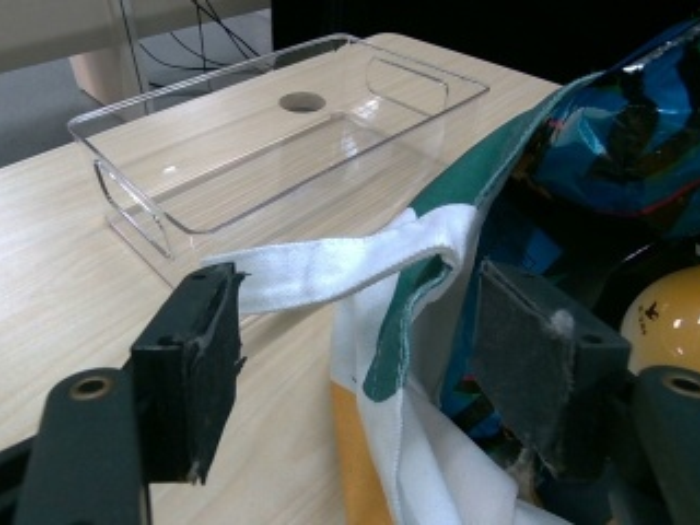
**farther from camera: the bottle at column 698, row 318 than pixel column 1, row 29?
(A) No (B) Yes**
A

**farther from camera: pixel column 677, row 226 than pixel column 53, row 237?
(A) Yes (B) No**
B

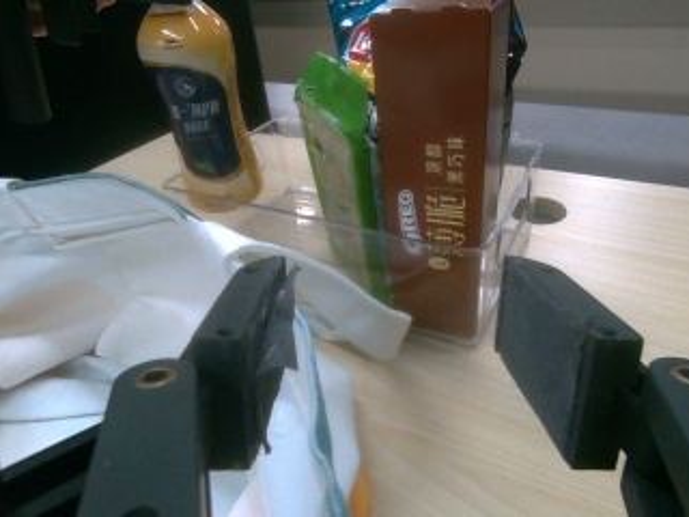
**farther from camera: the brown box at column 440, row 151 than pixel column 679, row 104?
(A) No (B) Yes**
A

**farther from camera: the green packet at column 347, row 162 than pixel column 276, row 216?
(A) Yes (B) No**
B

